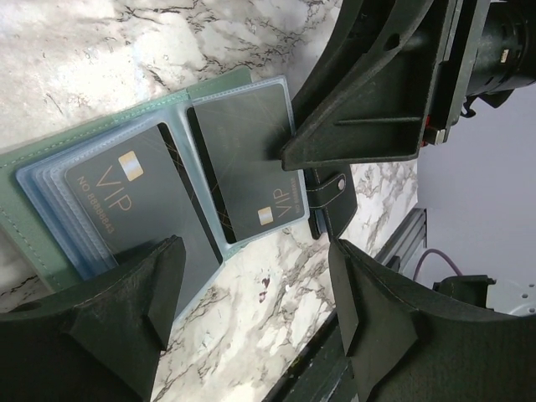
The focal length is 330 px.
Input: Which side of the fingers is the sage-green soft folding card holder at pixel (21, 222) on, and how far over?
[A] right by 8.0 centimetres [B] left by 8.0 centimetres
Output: B
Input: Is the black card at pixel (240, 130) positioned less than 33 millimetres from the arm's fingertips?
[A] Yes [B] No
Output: B
